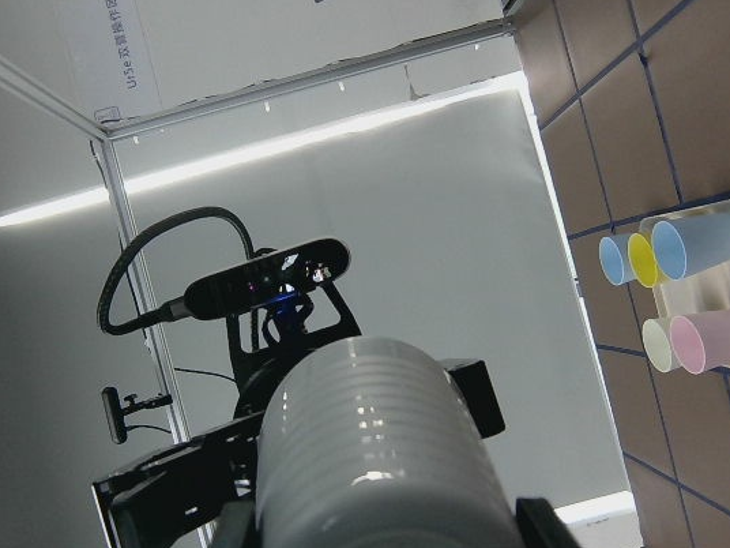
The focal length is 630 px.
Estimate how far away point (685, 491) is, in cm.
110.6
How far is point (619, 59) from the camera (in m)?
0.952
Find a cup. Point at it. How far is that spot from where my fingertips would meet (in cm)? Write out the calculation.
Where the fingertips would meet: at (385, 530), depth ≈ 16.0 cm
Cup: at (710, 340), depth ≈ 76.9 cm
Forward = object depth − fingertip depth = 76.9 − 16.0 = 60.9 cm
Right of the fingertips ≈ 44.0 cm
Down from the fingertips ≈ -1.2 cm
Total distance = √(forward² + right² + down²) = √(60.9² + 44.0² + (-1.2)²) = 75.1 cm
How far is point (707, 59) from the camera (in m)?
0.750
